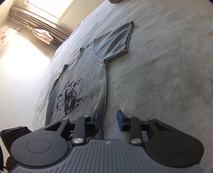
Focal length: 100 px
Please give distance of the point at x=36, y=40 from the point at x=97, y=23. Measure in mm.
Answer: 2430
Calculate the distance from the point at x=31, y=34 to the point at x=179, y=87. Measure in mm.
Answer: 3134
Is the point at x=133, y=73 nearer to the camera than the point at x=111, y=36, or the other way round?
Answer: point at x=133, y=73
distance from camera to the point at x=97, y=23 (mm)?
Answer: 573
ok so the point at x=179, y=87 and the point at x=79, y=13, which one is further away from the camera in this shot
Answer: point at x=79, y=13
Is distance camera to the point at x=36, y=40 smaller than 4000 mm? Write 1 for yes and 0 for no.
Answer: 1
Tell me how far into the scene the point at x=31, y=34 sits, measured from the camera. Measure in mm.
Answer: 1787
